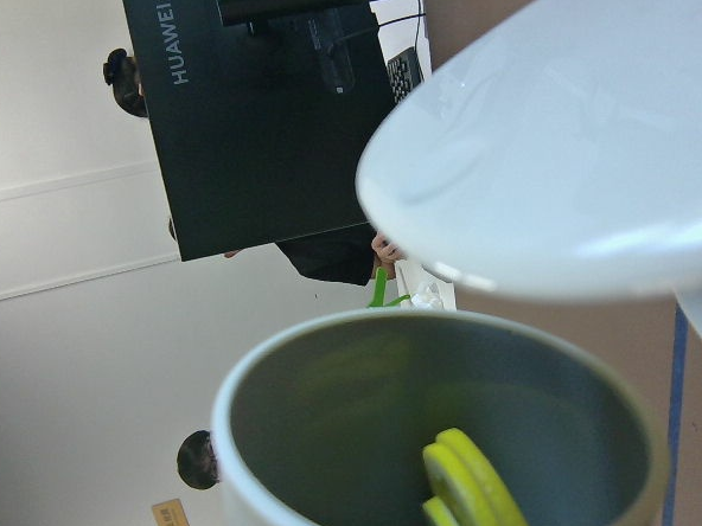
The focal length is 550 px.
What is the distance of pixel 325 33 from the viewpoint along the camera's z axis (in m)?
0.737

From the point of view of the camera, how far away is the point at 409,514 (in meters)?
0.144

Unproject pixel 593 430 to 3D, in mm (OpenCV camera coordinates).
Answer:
(56, 38, 125)

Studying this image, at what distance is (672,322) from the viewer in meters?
0.363

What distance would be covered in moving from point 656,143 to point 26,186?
2739mm

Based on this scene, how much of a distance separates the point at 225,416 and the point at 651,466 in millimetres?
88

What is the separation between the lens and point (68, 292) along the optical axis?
2.521m

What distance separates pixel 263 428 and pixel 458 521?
0.150ft

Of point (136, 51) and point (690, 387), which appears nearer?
point (690, 387)

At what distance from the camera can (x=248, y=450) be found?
0.115m

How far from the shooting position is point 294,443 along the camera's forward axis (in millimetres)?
129

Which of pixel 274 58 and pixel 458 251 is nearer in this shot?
pixel 458 251

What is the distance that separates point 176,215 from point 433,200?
2.086 ft

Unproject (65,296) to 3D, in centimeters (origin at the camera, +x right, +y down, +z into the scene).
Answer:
(-129.7, 15.4, 252.4)

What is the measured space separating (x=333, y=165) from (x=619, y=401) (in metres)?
0.623

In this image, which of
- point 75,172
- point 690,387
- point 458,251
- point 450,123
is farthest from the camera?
point 75,172

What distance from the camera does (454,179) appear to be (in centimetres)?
8.3

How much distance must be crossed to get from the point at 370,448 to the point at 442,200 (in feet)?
0.273

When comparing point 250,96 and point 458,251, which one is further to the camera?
point 250,96

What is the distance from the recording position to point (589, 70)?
0.087 metres

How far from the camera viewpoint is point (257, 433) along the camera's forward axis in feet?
0.391

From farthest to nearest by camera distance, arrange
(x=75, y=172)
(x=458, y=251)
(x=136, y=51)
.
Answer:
(x=75, y=172) → (x=136, y=51) → (x=458, y=251)

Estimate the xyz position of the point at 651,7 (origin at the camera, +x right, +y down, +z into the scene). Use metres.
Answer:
(0.052, -0.044, 0.093)
